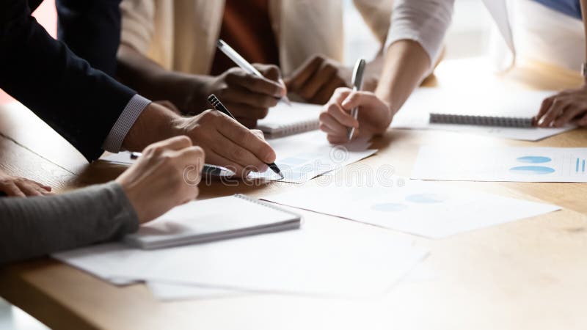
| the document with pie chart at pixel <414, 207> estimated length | 11.8 in |
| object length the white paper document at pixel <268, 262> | 12.8 in |
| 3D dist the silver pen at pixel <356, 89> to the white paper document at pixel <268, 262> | 21.2 in |
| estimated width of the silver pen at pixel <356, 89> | 0.4 in |
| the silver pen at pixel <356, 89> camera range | 55.0 in |
